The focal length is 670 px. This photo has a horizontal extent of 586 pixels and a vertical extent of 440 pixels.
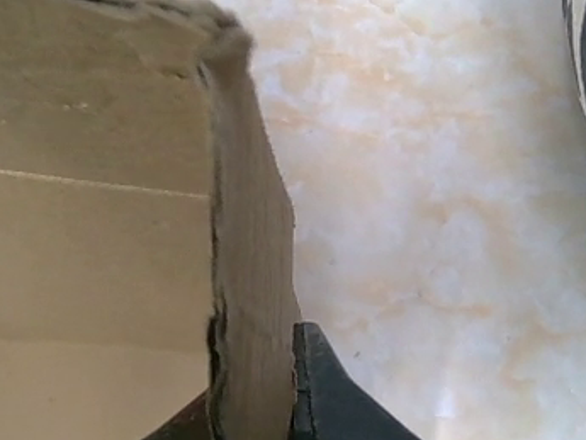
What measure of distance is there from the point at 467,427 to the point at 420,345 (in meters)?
0.048

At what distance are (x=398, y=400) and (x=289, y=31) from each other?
0.222 m

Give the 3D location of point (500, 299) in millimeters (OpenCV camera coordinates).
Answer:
(110, 42, 350)

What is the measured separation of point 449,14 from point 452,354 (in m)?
0.195

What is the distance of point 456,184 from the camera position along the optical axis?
1.205 feet

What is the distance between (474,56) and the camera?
15.10 inches

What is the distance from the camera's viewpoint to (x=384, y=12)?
15.63 inches

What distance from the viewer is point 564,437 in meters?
0.330

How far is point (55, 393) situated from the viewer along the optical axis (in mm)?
336

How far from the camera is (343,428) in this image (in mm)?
87

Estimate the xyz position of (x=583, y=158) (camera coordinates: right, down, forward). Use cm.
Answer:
(15.8, -3.3, 36.2)

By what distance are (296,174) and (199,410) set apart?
0.961 ft

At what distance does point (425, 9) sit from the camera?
0.394m

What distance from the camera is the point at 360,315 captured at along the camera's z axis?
0.358 metres

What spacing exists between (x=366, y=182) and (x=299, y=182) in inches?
1.47

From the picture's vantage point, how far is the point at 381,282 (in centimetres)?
36.0

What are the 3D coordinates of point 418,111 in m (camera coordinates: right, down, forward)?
(0.071, -0.061, 0.380)

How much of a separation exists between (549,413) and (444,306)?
7.6 centimetres
